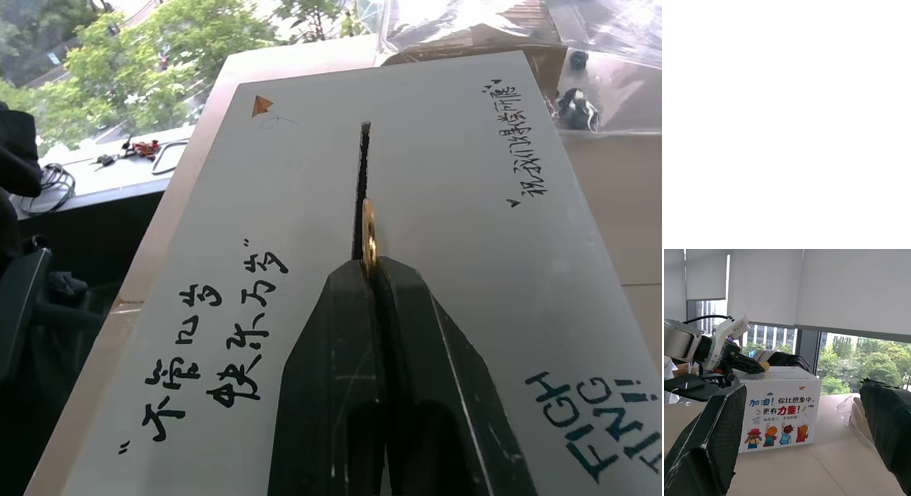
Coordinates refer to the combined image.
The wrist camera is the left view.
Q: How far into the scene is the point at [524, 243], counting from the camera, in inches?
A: 4.0 in
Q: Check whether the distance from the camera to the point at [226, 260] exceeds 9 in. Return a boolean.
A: false
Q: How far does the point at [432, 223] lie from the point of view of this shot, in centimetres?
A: 11.1 cm
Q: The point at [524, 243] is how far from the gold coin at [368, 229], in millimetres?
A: 39 mm
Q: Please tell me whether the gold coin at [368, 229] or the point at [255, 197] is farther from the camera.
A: the point at [255, 197]
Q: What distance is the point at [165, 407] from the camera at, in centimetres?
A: 9.2 cm
